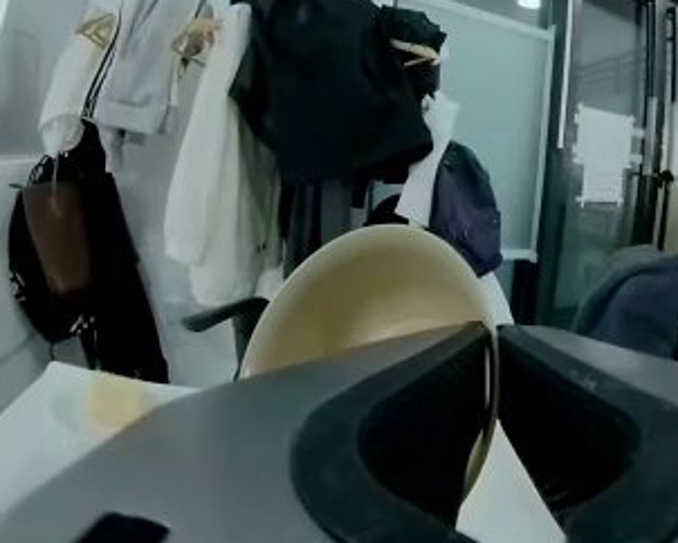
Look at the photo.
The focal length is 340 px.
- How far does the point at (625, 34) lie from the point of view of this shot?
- It's roughly 45.4 inches from the lens.
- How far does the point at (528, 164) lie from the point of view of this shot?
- It's roughly 56.8 inches from the lens.
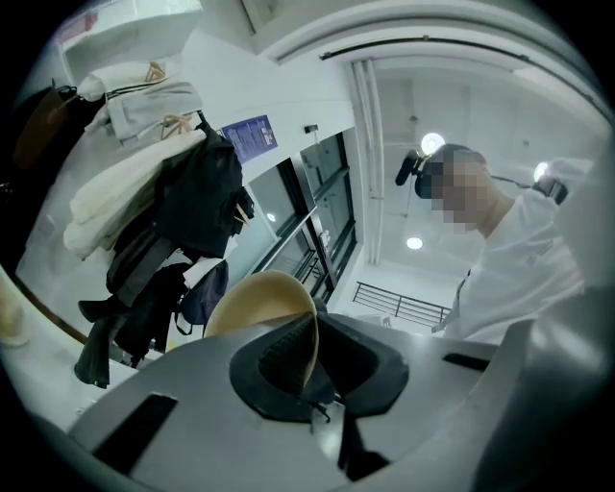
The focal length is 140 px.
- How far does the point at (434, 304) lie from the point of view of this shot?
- It's roughly 140.0 inches from the lens.
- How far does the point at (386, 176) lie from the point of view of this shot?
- It's roughly 134.5 inches from the lens.
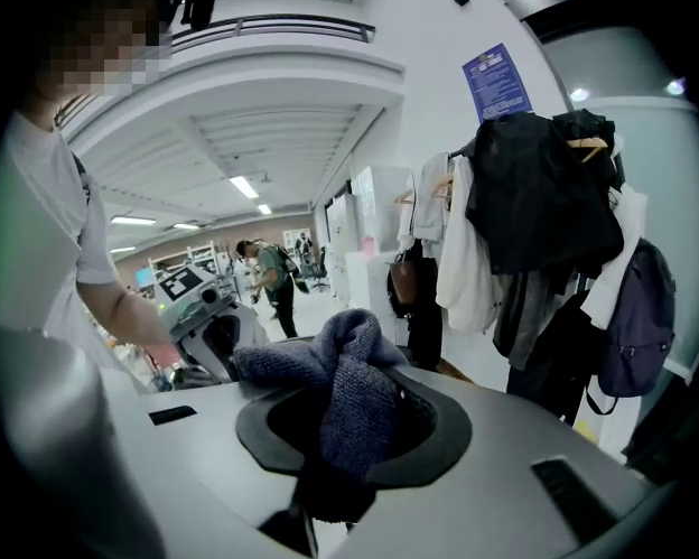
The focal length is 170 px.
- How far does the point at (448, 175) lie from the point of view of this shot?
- It's roughly 21.7 inches from the lens.
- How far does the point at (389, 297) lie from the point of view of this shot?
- It's roughly 51.0 inches from the lens.
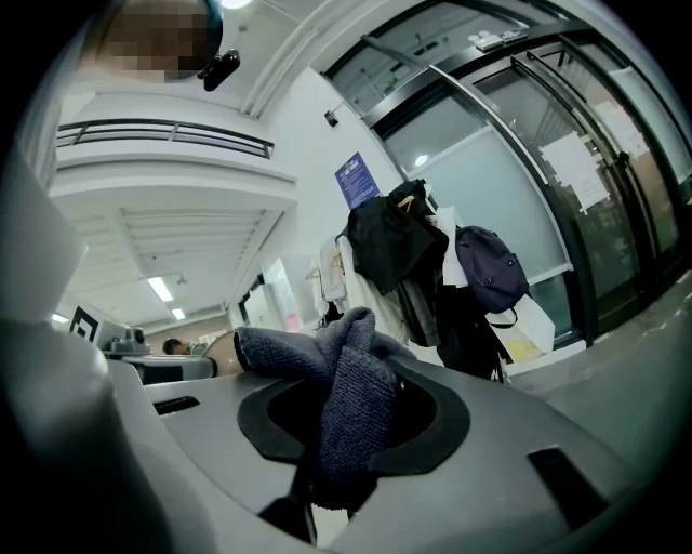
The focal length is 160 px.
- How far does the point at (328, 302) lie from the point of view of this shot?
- It's roughly 49.6 inches from the lens.
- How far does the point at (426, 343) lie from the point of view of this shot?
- It's roughly 28.6 inches from the lens.
